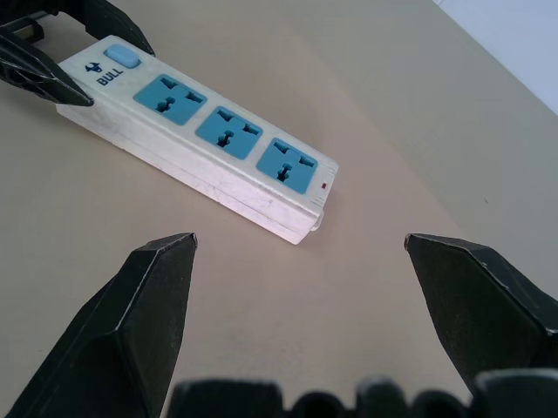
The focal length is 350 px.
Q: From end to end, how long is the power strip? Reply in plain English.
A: About 7in.
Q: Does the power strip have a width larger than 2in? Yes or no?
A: Yes.
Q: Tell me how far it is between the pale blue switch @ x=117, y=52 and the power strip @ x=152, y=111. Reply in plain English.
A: My estimate is 2in.
